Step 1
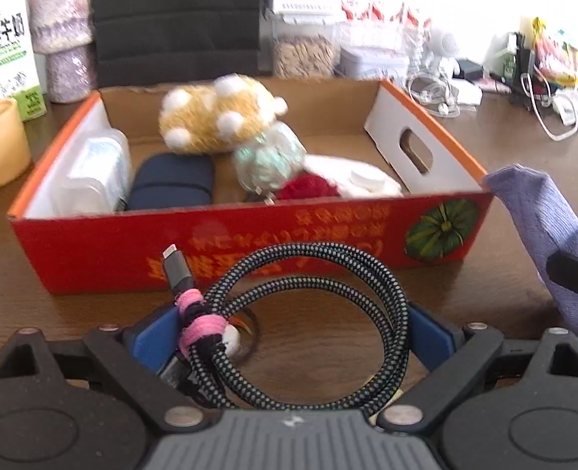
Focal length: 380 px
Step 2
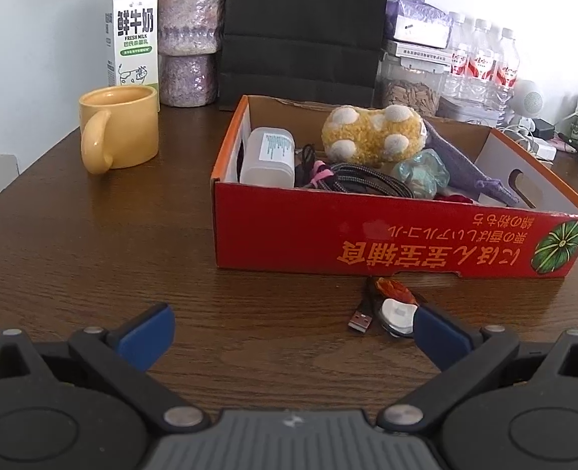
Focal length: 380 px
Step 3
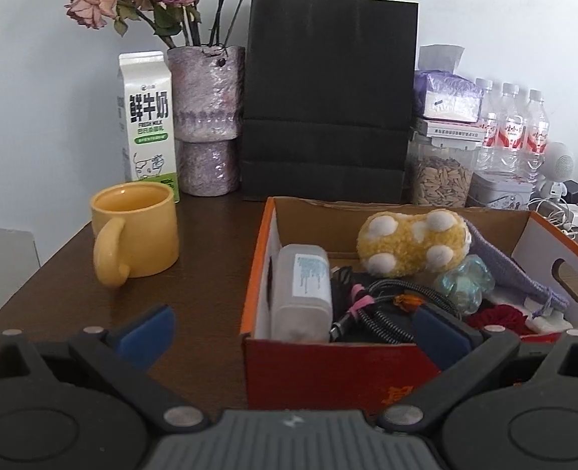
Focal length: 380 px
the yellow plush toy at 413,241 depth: 306 mm
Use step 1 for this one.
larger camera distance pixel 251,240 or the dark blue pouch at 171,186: the dark blue pouch at 171,186
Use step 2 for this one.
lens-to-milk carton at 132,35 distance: 471 mm
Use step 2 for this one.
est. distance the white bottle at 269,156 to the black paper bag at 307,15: 366 mm
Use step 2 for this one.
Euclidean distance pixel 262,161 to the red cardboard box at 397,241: 115 mm
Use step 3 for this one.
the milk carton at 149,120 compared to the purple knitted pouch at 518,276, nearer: the purple knitted pouch
